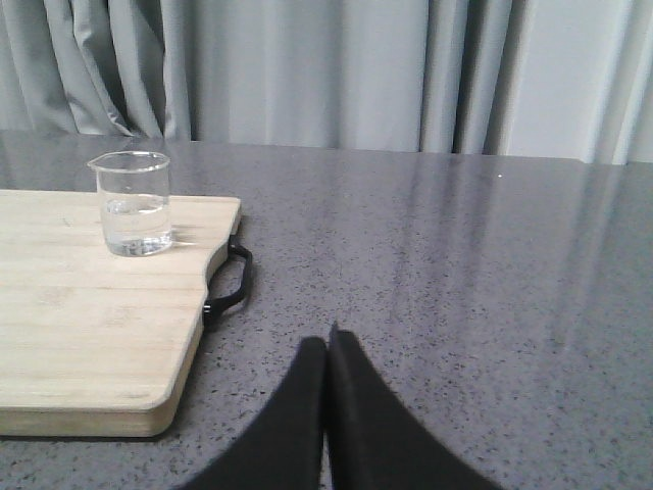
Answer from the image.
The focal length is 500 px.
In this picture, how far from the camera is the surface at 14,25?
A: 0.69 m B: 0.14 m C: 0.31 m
A
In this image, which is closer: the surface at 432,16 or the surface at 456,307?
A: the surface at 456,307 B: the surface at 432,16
A
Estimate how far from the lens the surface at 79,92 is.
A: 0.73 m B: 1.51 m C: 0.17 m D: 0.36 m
A
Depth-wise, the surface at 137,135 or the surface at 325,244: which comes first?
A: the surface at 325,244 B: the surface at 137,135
A
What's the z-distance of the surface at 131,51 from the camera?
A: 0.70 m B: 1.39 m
A
